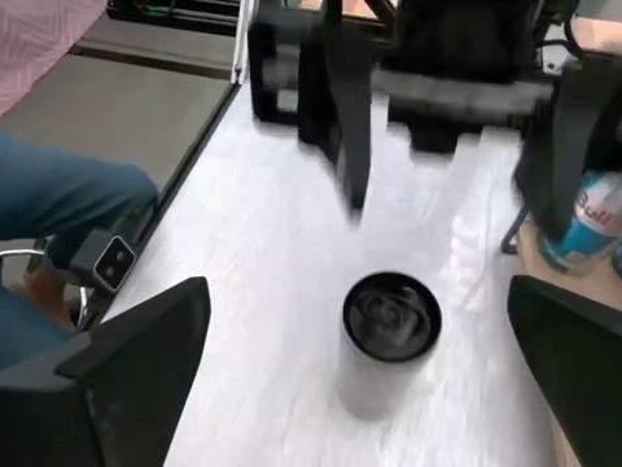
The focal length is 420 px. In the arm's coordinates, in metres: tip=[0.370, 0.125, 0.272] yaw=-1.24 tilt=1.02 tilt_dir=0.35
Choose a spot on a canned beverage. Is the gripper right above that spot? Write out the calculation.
Canned beverage: at (621, 199)
Where the gripper would land: below the image
Offset right in the image ≈ 0.193 m
Offset up in the image ≈ 0.142 m
Image right, in the arm's axes = (cos(yaw), sin(yaw)) = (cos(-1.24), sin(-1.24)) = (0.325, -0.946)
Image up, in the arm's axes = (-sin(yaw), cos(yaw)) = (0.946, 0.325)
Move = offset right × image right + offset up × image up = 0.193 × (0.325, -0.946) + 0.142 × (0.946, 0.325) = (0.197, -0.136) m
Target = tip + move = (0.370, 0.125) + (0.197, -0.136) = (0.567, -0.011) m
Distance to move = √(0.197² + (-0.136)²) = 0.239 m
Lined up (within 0.02 m)? 0.239 ≥ 0.02, so no
